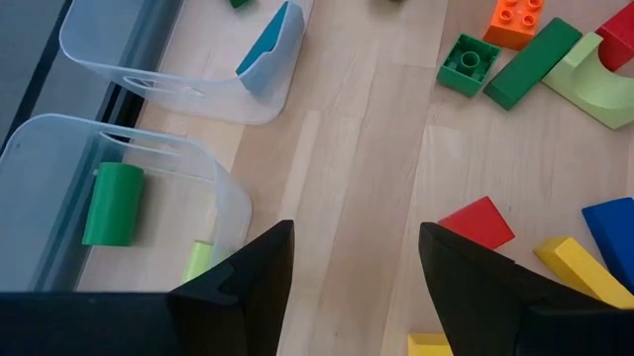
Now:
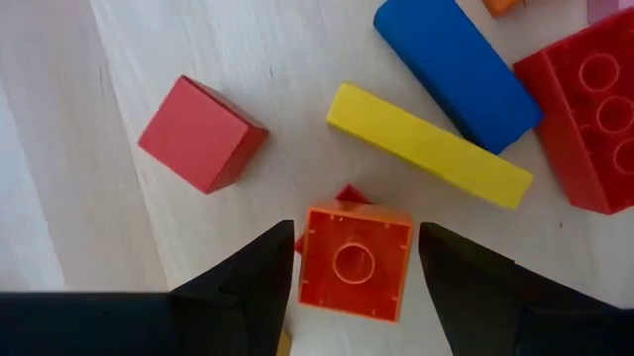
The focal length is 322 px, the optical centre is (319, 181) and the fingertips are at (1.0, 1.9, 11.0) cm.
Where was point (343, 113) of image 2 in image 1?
[565, 252]
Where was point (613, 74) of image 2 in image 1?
out of view
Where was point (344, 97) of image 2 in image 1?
[569, 244]
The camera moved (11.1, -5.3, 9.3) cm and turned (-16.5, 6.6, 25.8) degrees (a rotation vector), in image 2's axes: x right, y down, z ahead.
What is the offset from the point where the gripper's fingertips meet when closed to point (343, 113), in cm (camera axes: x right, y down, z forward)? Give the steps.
In image 1: (565, 252)
Lens distortion: small
Without the rotation = (565, 252) rotated by (16.5, -6.6, -25.8) degrees = (503, 59)
Parallax in x = 503 - 343 = 160 px
Pixels from centre = 503 - 319 = 184 px
Depth = (focal length · move right - pixels from centre · move ahead) / parallax = (322 · 11.1 - 184 · 9.3) / 160 = (3574.2 - 1711.2) / 160 = 1863 / 160 = 11.6 cm
Right of the camera = (x - centre x) · depth / focal length = (343 - 319) · 11.6 / 322 = 0.9 cm
Down from the camera = (y - centre y) · depth / focal length = (113 - 181) · 11.6 / 322 = -2.4 cm
From the fingertips = (right, down, depth) - fingertips = (0.9, -2.4, 11.6) - (1.0, 1.9, 11.0) = (-0.1, -4.3, 0.6) cm
Would closing now pinch that exact spot? no
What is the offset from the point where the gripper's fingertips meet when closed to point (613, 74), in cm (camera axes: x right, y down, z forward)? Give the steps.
In image 1: out of view, so can't triangulate
Depth ≈ 11.0 cm
Right of the camera ≈ 10.2 cm
Down from the camera ≈ -3.7 cm
From the fingertips = (right, down, depth) - fingertips = (10.2, -3.7, 11.0) - (1.0, 1.9, 11.0) = (9.2, -5.6, 0.0) cm
Would closing now pinch that exact spot? no
